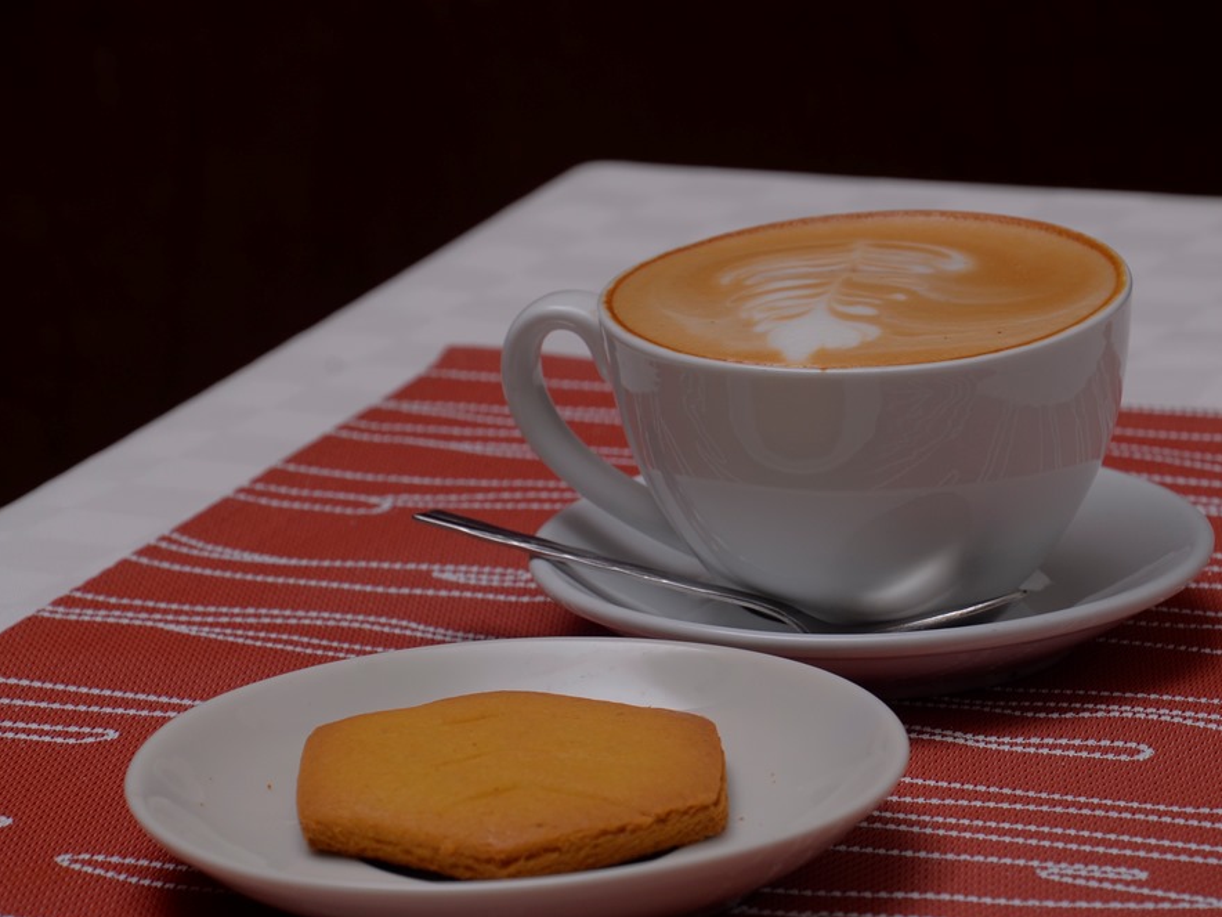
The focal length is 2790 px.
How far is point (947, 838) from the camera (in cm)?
54.9
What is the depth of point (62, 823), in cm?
56.3
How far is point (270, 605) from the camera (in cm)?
68.4
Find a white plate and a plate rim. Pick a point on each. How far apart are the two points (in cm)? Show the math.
White plate: at (752, 710), depth ≈ 56.3 cm
Plate rim: at (510, 888), depth ≈ 47.8 cm
Gap across the image ≈ 4.9 cm
Depth gap = 56.3 - 47.8 = 8.5 cm
Distance = √(gap across the image² + depth gap²) = √(4.9² + 8.5²) = 9.8 cm
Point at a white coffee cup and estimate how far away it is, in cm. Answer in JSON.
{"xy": [852, 428], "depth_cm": 59.7}
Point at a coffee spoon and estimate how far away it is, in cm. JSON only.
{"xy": [705, 588], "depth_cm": 64.0}
